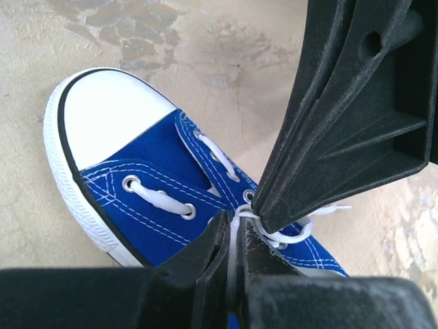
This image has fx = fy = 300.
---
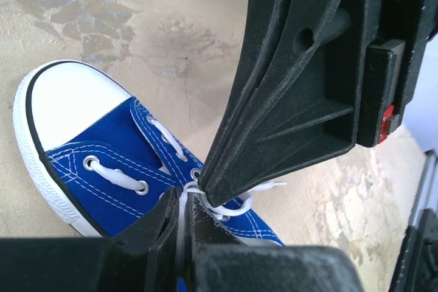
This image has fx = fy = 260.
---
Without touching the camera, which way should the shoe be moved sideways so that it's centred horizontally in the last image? right
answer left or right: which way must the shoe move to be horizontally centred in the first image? right
